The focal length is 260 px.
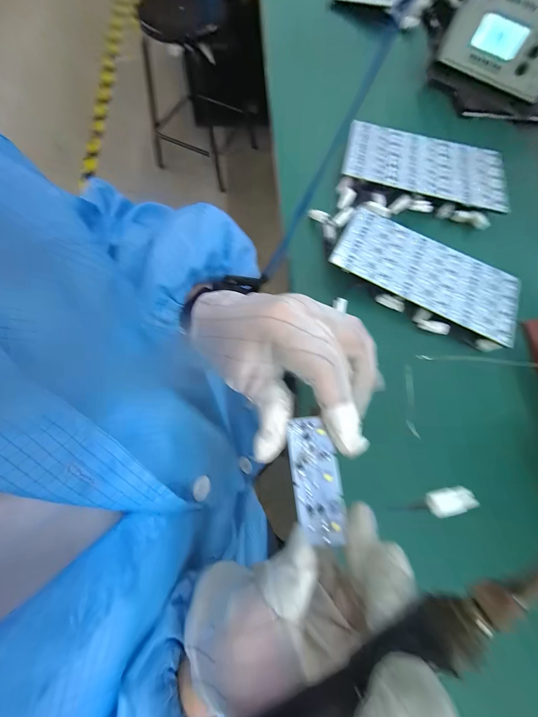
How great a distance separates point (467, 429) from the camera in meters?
0.238

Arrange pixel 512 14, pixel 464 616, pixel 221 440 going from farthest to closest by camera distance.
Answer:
pixel 512 14 → pixel 221 440 → pixel 464 616

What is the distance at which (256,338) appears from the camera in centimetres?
14.3

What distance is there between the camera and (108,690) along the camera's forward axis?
14.4 cm

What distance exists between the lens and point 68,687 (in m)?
0.128

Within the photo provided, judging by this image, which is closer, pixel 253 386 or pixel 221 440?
pixel 253 386

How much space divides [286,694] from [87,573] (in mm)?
105

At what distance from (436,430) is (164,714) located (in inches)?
10.44

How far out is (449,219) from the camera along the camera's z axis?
0.320 m

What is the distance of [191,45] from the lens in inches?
35.91

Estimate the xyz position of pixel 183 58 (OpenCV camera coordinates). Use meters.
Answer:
(-0.460, -1.616, 1.425)

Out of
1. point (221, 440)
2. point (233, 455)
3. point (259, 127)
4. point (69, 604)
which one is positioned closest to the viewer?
point (69, 604)

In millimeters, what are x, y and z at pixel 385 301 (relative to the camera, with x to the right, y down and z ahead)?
(124, -60, 283)

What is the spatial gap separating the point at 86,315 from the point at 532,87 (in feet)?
1.999

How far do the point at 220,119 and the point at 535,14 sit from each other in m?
1.447

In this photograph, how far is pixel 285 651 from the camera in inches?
4.75

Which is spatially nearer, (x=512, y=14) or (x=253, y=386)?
(x=253, y=386)

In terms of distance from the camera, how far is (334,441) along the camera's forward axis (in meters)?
0.137

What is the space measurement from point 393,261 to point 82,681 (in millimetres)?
378

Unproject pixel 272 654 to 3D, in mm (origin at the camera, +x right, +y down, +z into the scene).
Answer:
(2, 137, 122)

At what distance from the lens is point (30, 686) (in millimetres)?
111

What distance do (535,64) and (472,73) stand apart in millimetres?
71

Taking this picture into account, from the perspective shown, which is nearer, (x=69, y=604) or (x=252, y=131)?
(x=69, y=604)
